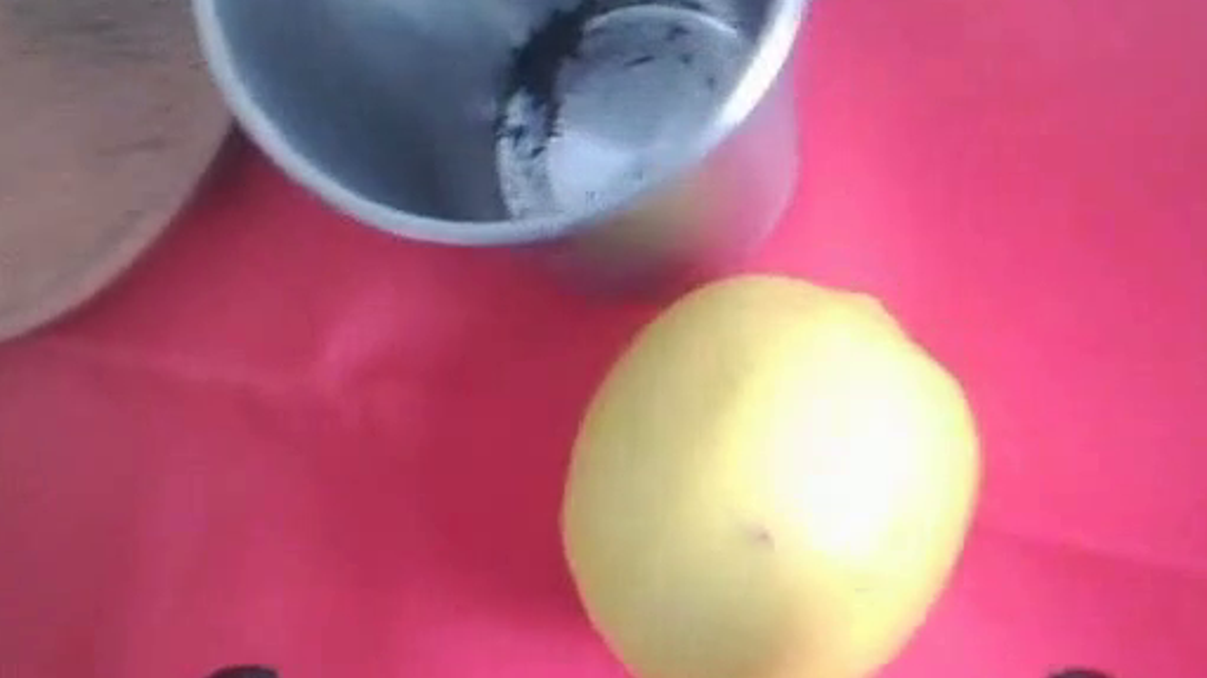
**Question:** Any idea how wide the lemon is in centimetres? Use a full sentence.
**Answer:** To fit around the lemon, the fingers should spread 6.0 cm.

**Question:** Of the lemon and the cup, which one is farther from the camera? Use a full sentence.
**Answer:** Ranking the cup and the lemon by depth, the farther comes out as the cup.

